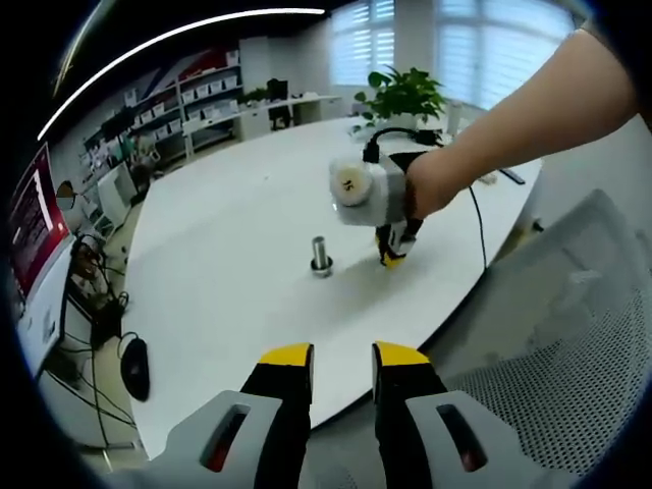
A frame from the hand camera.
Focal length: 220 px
> Depth of the spot at [431, 181] from the viewer (millimetres)?
Approximately 204 millimeters.
> What is the depth value of the spot at [267, 308] (millimetres)?
I'd estimate 306 millimeters.
> Give the depth of the spot at [239, 162] relative to the camera. (in millimetres)
It's 757 millimeters away.
> I'm trying to tell which is farther from the camera, the spot at [513, 276] or the spot at [180, 212].
The spot at [180, 212] sits farther back.
> Could you check which is nearer to the camera, the spot at [219, 352] or the spot at [341, 112]?
The nearer one is the spot at [219, 352].
> What's the straight distance from the spot at [180, 212] over to the spot at [513, 276] (millimetres)?
Straight line: 857 millimeters.
